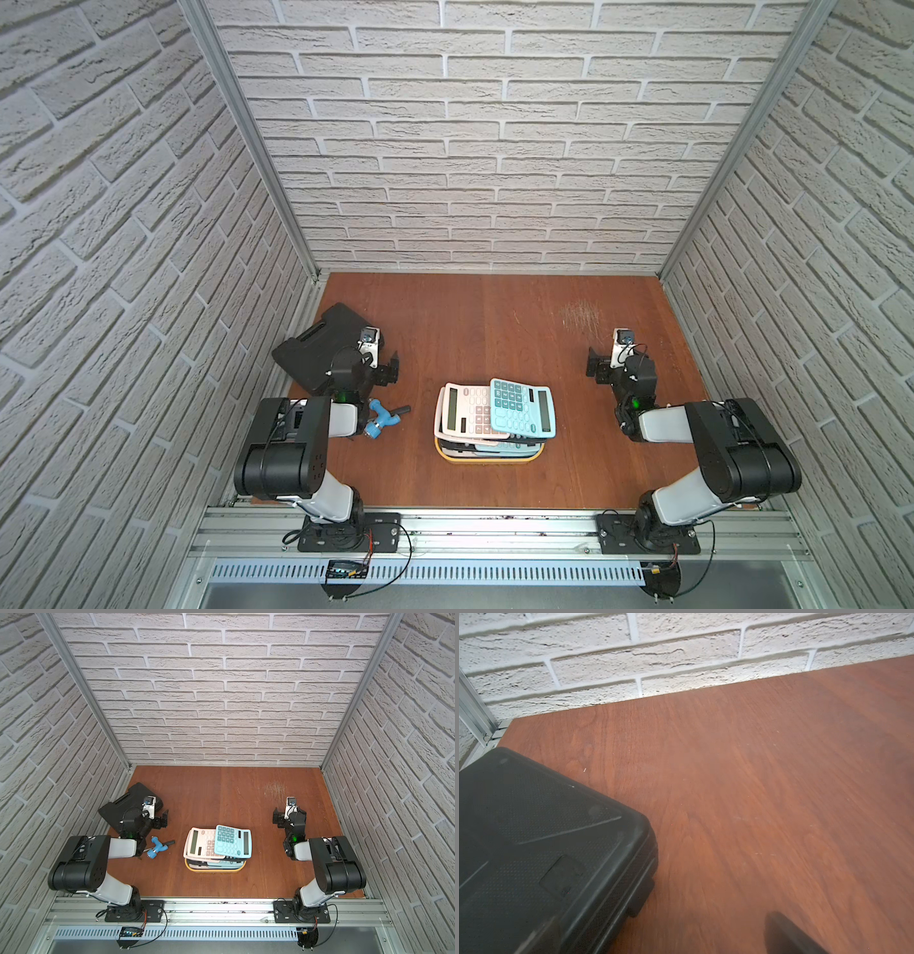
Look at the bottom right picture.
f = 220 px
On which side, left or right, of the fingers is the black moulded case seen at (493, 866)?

Left

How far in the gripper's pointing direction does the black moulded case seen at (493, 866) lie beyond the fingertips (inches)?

1.5 inches

